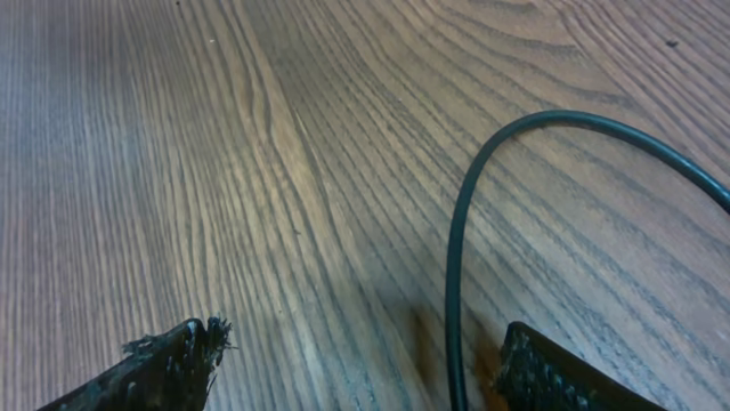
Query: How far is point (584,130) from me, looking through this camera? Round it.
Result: 14 cm
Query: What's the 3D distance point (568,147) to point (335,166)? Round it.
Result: 9 cm
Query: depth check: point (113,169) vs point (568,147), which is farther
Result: point (113,169)
